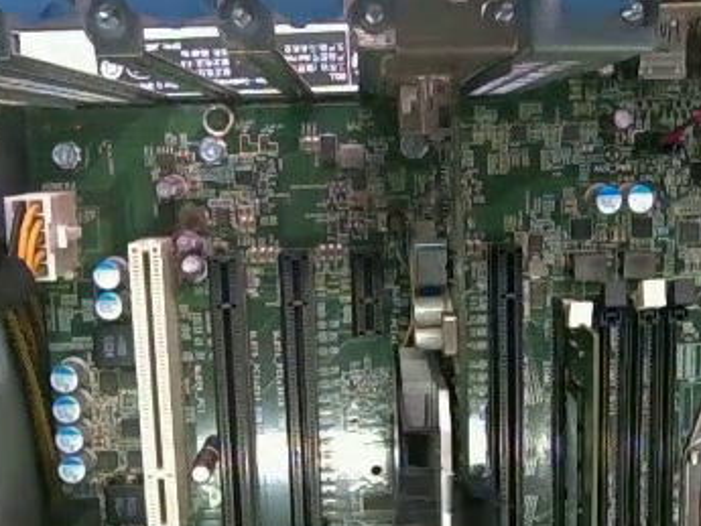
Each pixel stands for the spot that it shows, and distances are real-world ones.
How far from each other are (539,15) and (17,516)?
0.659 ft

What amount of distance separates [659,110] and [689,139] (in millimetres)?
12

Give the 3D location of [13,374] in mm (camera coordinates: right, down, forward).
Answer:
(-96, 32, 235)

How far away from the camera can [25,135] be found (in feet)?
0.770

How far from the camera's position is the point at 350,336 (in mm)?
241

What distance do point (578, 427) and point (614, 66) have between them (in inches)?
4.28

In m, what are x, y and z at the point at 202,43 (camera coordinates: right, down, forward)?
(-0.024, -0.036, 0.133)

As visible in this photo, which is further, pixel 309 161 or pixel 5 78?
pixel 309 161

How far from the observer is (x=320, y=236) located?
23.8cm

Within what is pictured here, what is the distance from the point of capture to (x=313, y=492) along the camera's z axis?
24.7 cm

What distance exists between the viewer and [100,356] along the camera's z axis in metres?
0.239

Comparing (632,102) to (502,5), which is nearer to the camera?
(502,5)

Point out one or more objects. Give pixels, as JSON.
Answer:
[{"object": "gpu", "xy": [439, 425]}]

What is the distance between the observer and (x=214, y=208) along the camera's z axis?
9.33 inches

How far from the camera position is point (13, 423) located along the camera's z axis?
9.22 inches

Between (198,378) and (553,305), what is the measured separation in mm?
109

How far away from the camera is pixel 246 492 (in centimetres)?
24.6

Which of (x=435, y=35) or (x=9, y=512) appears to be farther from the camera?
(x=9, y=512)
